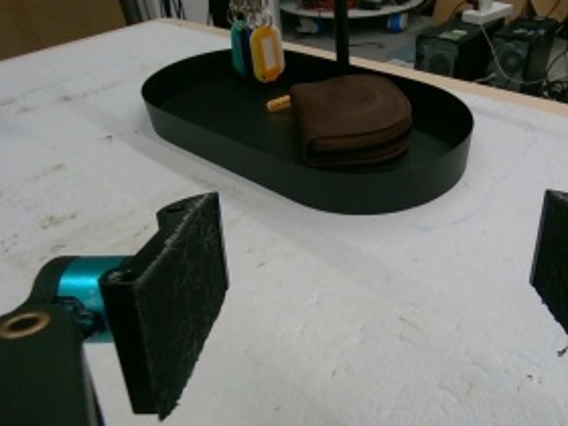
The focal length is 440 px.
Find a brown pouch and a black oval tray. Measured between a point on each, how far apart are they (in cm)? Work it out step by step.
Brown pouch: at (351, 106), depth ~ 33.0 cm
Black oval tray: at (209, 114), depth ~ 39.8 cm
Difference in the image plane ~ 12.8 cm
Depth difference = 39.8 - 33.0 = 6.8 cm
Straight-line distance = sqrt(difference in the image plane**2 + depth difference**2) = sqrt(12.8**2 + 6.8**2) = 14.5 cm
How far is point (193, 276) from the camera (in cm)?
8.9
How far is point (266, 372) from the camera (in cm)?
19.3
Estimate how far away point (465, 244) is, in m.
0.25
